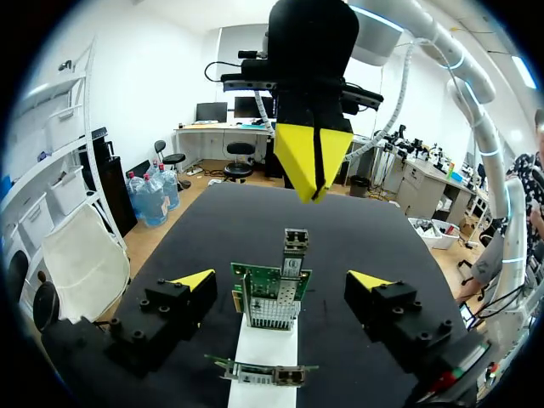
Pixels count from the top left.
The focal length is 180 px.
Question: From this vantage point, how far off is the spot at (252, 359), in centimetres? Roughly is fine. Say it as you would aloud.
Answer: sixteen centimetres

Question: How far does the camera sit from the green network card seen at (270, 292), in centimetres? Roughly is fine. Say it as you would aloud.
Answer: sixteen centimetres

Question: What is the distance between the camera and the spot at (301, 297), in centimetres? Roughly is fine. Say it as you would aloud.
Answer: fifteen centimetres

